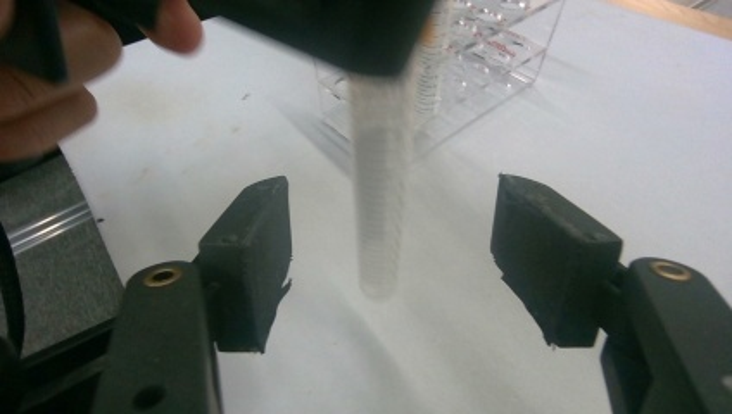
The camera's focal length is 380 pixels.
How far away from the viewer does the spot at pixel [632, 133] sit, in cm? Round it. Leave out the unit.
26
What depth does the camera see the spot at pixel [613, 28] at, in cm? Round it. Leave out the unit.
35
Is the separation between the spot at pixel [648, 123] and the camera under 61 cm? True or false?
true
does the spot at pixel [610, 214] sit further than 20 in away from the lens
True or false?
false
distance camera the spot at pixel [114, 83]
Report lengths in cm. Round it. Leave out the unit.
32
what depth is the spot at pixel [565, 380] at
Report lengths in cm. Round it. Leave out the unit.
16
